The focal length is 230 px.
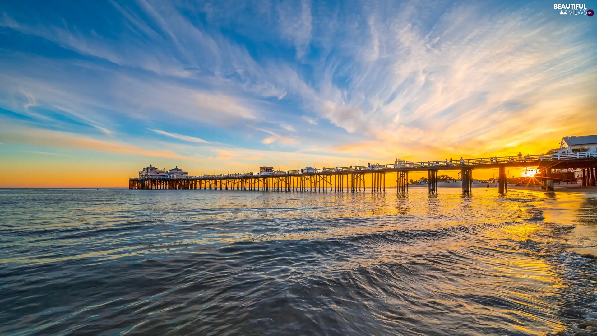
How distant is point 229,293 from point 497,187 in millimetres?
96952

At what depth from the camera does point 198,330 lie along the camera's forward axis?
131 inches

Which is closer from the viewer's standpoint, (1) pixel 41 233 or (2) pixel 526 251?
(2) pixel 526 251

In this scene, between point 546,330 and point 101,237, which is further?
point 101,237

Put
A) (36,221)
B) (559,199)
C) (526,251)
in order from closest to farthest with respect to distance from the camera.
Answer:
(526,251) → (36,221) → (559,199)

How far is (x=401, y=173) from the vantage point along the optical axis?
169ft

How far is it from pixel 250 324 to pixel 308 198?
3367cm

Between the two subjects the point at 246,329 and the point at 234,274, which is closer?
the point at 246,329

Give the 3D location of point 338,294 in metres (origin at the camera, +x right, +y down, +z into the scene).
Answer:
(0.75, 2.41, 4.43)

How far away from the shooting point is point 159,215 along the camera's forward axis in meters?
16.3

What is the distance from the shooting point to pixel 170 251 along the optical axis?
24.0ft

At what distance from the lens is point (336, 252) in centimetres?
723

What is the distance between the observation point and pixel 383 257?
660 centimetres

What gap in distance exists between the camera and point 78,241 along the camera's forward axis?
8.84 meters

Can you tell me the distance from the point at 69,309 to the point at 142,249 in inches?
143

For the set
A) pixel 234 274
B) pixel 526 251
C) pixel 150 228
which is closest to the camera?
pixel 234 274

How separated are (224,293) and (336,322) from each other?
2.27 meters

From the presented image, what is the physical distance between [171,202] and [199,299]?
98.2 feet

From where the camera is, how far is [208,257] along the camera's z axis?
672 cm

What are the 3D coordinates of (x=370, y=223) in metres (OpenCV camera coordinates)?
(3.77, 2.90, 12.15)

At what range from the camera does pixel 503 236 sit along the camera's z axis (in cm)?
906

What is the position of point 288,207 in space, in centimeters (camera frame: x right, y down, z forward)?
(-94, 382, 2241)

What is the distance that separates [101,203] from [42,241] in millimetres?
24858
